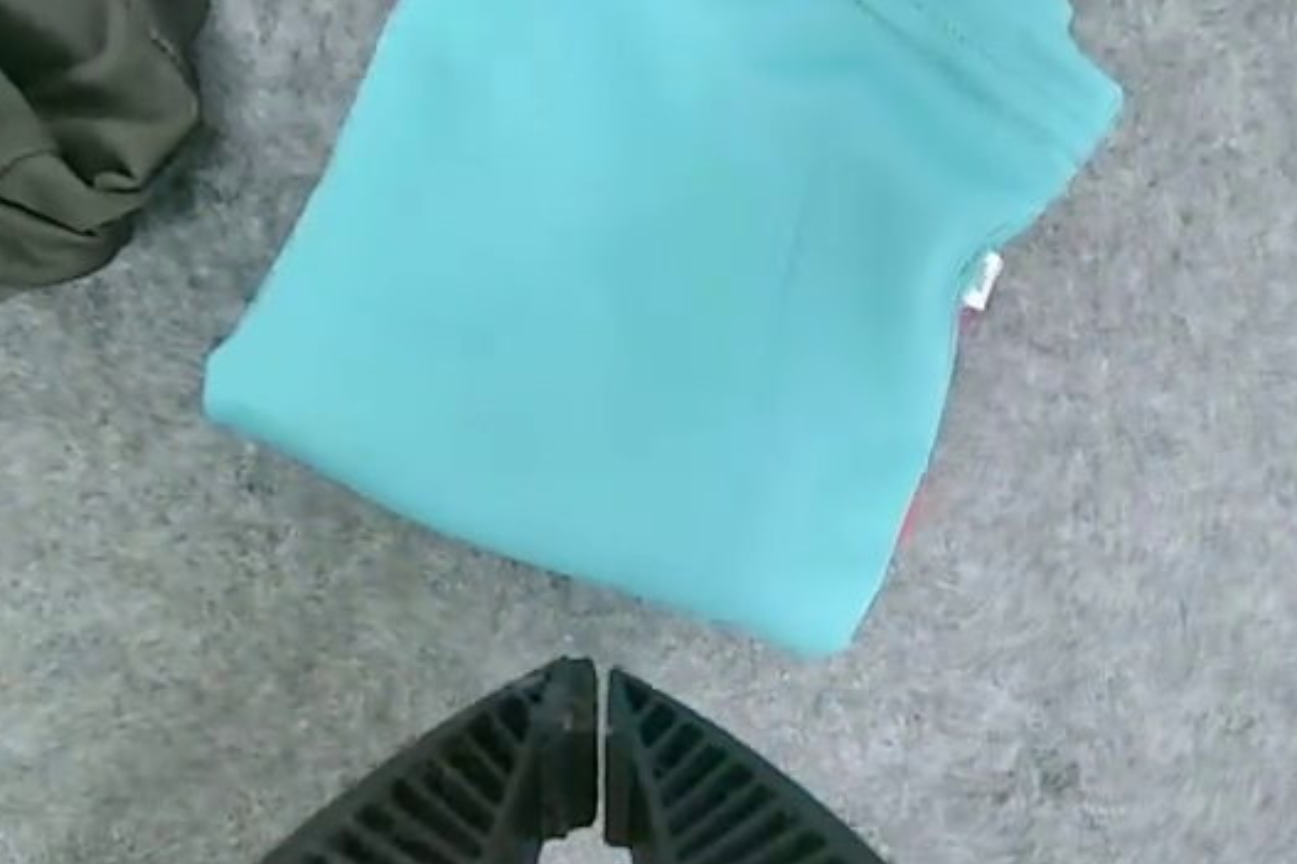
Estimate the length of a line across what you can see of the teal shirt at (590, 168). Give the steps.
True size ≈ 13.7 cm
Edge pixels: (375, 60), (954, 350)
Apparent size = √((954 - 375)² + (350 - 60)²) = 648 px
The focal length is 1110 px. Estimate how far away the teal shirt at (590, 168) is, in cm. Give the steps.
Depth = focal length · true size / apparent size = 1110 · 13.7 / 648 = 23.5 cm
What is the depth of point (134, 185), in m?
0.223
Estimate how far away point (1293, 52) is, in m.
0.312
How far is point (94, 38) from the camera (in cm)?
23.5
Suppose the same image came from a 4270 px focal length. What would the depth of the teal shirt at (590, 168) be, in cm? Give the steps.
Depth = focal length · true size / apparent size = 4270 · 13.7 / 648 = 90.3 cm
